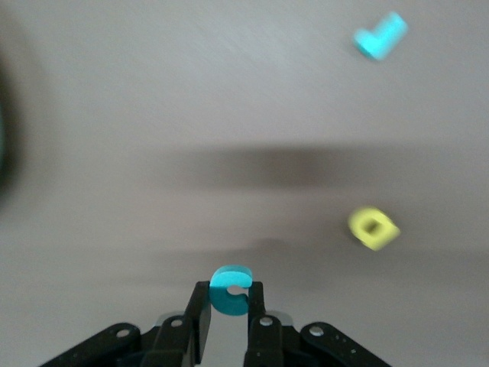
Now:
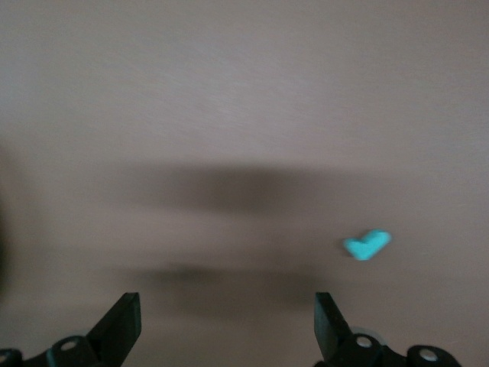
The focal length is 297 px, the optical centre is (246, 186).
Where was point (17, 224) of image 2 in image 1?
[25, 77]
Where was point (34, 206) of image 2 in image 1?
[35, 54]
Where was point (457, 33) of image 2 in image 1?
out of view
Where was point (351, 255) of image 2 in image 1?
[367, 58]
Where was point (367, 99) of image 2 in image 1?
out of view
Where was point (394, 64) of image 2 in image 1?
out of view
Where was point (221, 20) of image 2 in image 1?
out of view
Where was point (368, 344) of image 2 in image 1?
on the gripper
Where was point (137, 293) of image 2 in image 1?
on the gripper
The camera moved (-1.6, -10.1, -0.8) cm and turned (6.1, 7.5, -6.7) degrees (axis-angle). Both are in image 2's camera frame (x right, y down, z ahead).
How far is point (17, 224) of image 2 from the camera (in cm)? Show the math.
Same point in image 1: (25, 77)
Lens distortion: small
Corrected for the turn = (25, 77) rotated by (-6.1, -7.5, 6.7) degrees = (-17, 73)
Parallax in y = 73 − 224 = -151 px
Pixels from centre = 73 − 186 = -113 px
Depth = (focal length × move down − pixels from centre × move ahead) / parallax = (297 × (-10.1) − (-113) × (-0.8)) / (-151) = (-2999.7 − 90.4) / (-151) = -3090.1 / (-151) = 20.5 cm
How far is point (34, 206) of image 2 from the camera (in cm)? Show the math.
Same point in image 1: (35, 54)
Lens distortion: small
Corrected for the turn = (35, 54) rotated by (-6.1, -7.5, 6.7) degrees = (-1, 52)
Parallax in y = 52 − 206 = -154 px
Pixels from centre = 52 − 186 = -134 px
Depth = (focal length × move down − pixels from centre × move ahead) / parallax = (297 × (-10.1) − (-134) × (-0.8)) / (-154) = (-2999.7 − 107.2) / (-154) = -3106.9 / (-154) = 20.2 cm
